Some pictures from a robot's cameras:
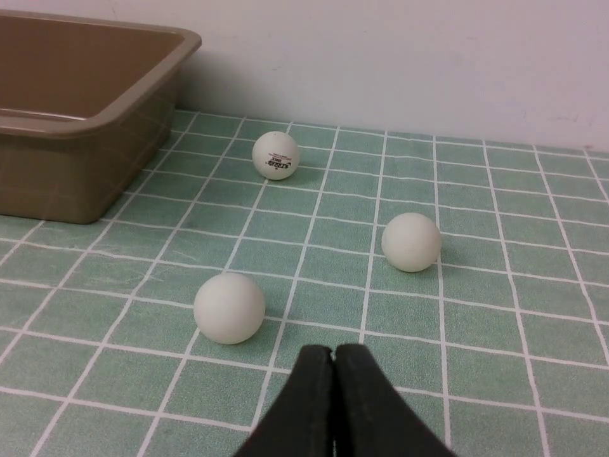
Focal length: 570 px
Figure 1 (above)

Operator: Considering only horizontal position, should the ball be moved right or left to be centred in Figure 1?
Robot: left
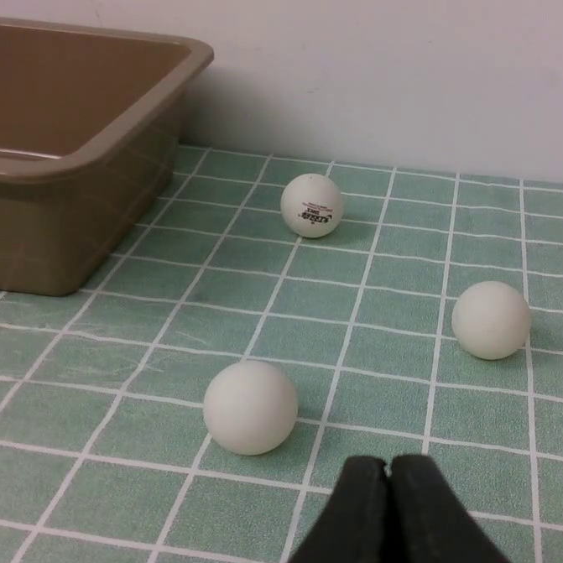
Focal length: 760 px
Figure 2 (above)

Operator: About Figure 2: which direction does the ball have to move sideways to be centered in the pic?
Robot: left
